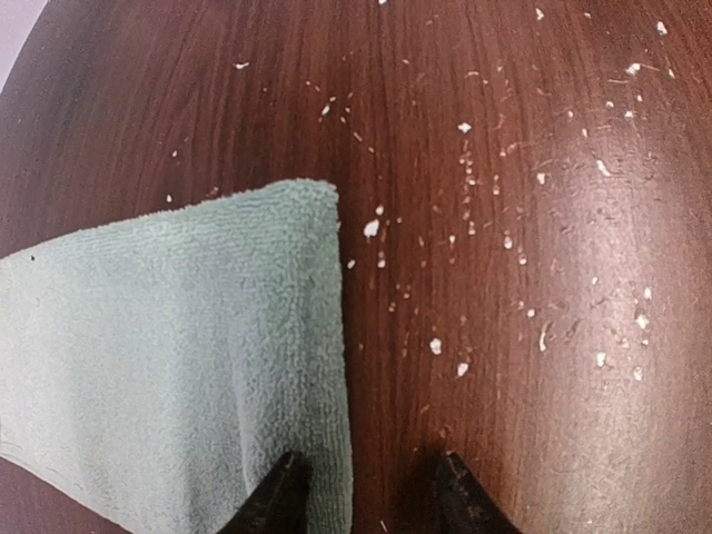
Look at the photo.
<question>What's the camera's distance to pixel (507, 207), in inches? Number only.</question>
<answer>4.1</answer>
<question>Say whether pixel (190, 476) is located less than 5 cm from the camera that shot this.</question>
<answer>No</answer>
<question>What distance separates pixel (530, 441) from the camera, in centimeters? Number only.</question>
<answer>9.2</answer>
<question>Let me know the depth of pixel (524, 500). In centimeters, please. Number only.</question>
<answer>8.9</answer>
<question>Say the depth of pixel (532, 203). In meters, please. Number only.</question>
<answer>0.101</answer>
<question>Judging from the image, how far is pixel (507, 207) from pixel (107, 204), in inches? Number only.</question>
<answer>7.0</answer>
